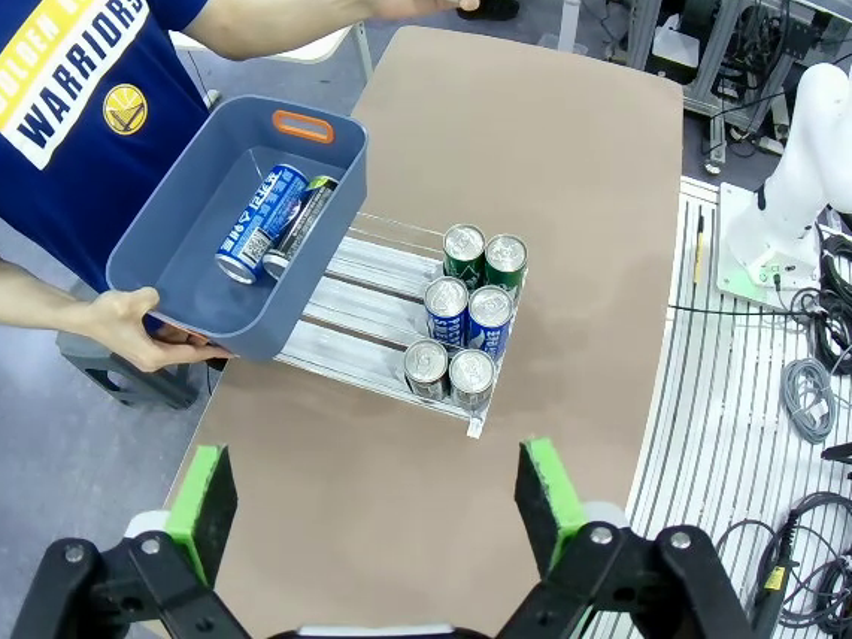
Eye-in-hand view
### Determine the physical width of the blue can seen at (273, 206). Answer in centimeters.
roughly 4.7 centimeters

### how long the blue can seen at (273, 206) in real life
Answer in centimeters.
I'd guess 13.7 centimeters.

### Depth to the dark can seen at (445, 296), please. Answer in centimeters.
61.7 centimeters, roughly.

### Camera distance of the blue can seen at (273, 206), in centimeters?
Close to 56.3 centimeters.

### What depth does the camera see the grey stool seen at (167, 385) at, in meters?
It's about 1.561 meters away.

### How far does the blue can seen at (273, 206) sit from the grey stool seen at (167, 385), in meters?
I'd say 1.201 meters.

